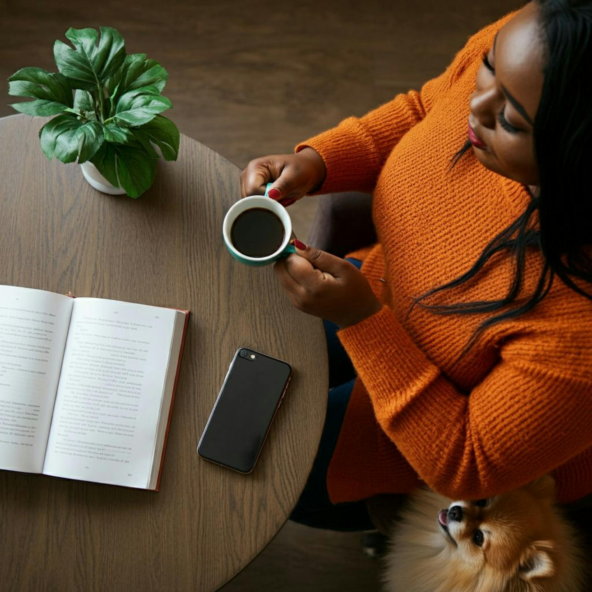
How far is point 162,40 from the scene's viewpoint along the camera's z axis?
1.86m

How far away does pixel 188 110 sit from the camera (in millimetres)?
1833

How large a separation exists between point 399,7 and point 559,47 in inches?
60.7

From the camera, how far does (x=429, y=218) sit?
951 millimetres

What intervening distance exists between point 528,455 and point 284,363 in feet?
1.35

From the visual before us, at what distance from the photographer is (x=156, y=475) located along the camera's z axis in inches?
35.2

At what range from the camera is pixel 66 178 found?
3.33 ft

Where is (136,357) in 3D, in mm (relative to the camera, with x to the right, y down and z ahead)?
(-266, 103, 920)

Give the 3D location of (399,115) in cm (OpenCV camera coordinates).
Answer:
(21, -36, 110)

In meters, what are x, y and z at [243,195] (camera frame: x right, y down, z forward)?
(-0.09, -0.18, 0.98)

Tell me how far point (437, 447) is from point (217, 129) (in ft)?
4.38

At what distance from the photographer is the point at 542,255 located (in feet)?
2.69

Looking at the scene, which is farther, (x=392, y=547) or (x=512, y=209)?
(x=392, y=547)

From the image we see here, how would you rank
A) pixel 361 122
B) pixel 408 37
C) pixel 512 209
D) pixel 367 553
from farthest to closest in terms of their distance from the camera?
pixel 408 37 → pixel 367 553 → pixel 361 122 → pixel 512 209

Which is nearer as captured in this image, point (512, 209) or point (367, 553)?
point (512, 209)

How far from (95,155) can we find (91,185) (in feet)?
0.57

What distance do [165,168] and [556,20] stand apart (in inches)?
27.2

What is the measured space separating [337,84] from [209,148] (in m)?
0.98

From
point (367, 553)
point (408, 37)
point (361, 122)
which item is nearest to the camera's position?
point (361, 122)

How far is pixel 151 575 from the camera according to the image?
871 millimetres

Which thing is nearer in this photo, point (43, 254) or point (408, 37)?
point (43, 254)

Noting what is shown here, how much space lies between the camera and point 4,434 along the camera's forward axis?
34.0 inches

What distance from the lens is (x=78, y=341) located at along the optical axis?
92 cm
